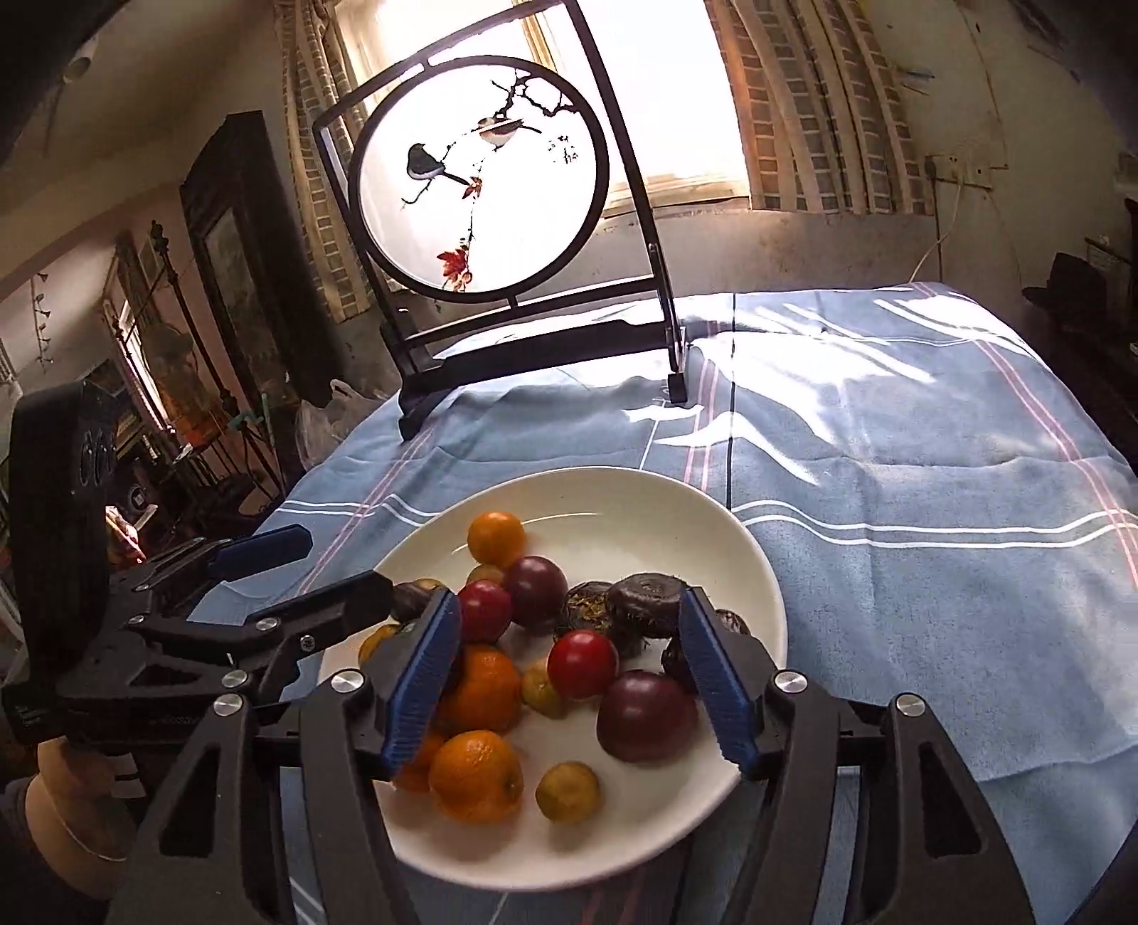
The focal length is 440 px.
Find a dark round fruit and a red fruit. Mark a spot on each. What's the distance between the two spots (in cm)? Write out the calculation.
Dark round fruit: pixel (641, 602), depth ≈ 18.2 cm
Red fruit: pixel (582, 666), depth ≈ 17.0 cm
Difference across the image ≈ 3.5 cm
Depth difference = 18.2 − 17.0 = 1.2 cm
Distance = √(difference across the image² + depth difference²) = √(3.5² + 1.2²) = 3.7 cm
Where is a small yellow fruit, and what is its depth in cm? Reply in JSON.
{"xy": [567, 795], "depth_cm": 13.7}
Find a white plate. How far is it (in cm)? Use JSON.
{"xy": [606, 525], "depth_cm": 27.7}
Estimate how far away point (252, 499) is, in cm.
214.4
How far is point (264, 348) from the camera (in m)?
1.366
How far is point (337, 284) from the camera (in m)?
1.046
